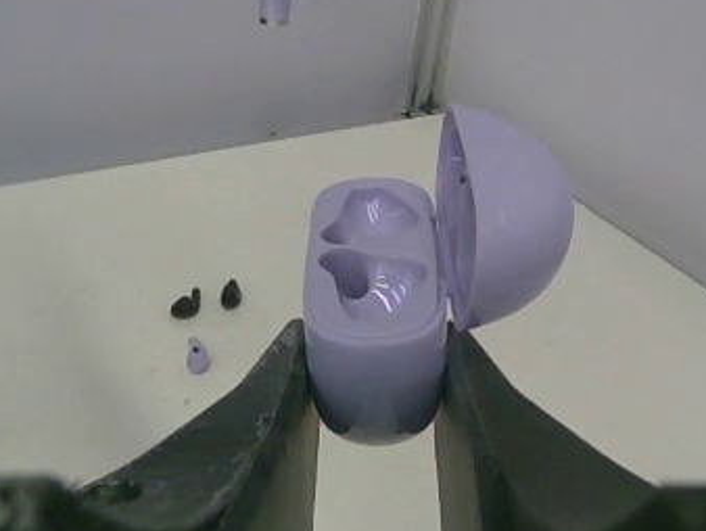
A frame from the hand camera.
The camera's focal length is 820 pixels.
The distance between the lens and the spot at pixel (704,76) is 64.7 centimetres.
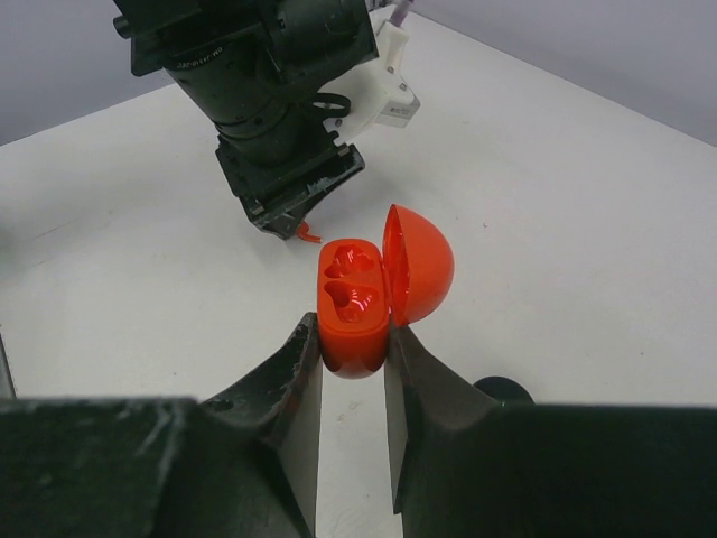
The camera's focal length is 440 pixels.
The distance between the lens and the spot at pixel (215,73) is 23.6 centimetres.
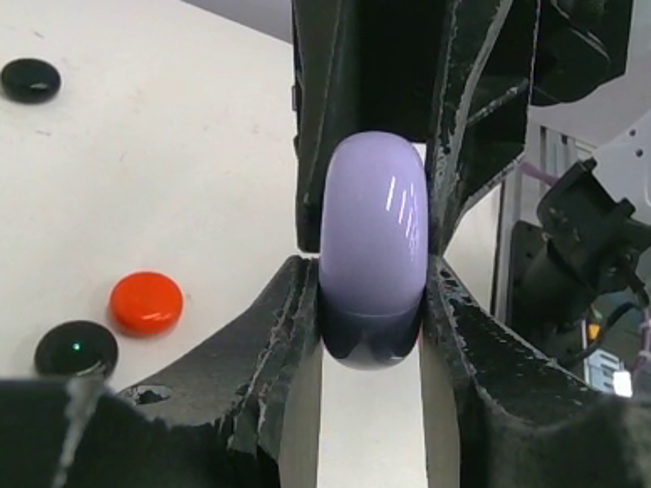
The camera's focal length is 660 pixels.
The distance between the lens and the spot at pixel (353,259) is 11.6 centimetres.
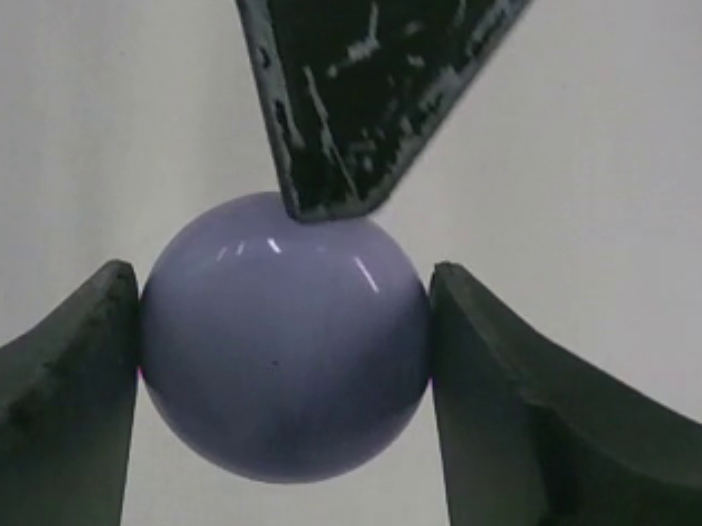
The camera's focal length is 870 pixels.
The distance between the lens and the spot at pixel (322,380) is 13.6 centimetres.
